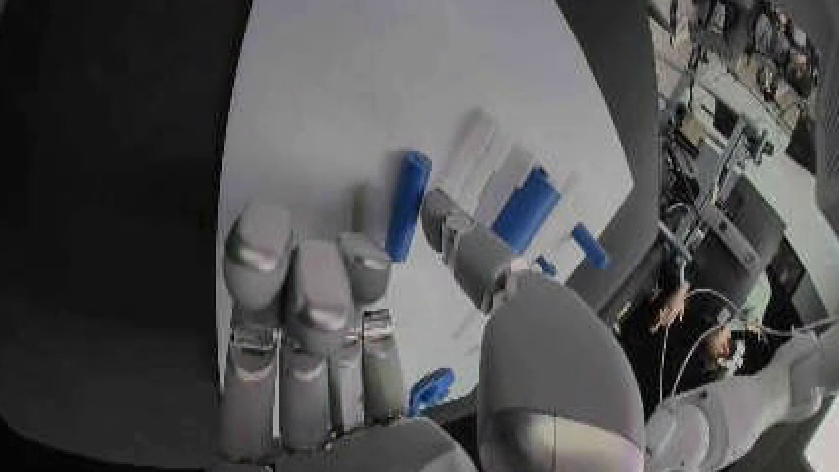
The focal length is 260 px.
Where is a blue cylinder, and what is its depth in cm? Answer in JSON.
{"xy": [525, 211], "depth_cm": 15.1}
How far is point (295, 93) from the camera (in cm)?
9.1
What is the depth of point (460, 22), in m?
0.097
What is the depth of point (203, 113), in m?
0.081
